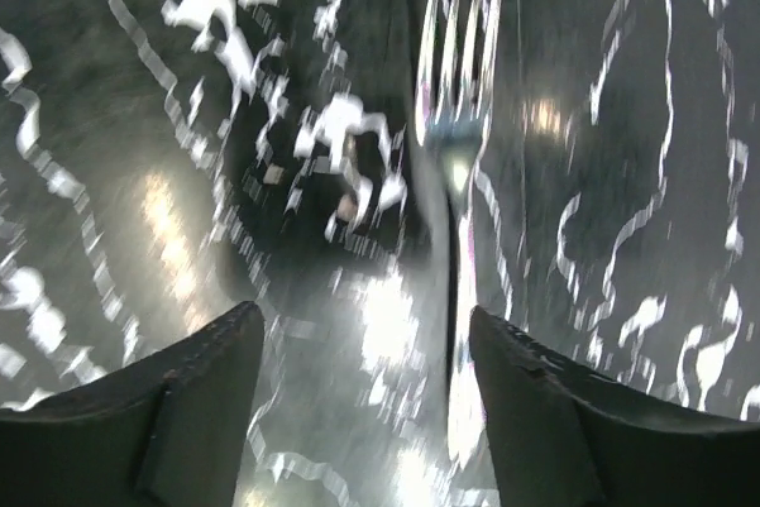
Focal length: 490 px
Q1. From fingertips to the fork, what's the distance? Roughly is fine. Say it as you would aloud.
A1. Three inches.

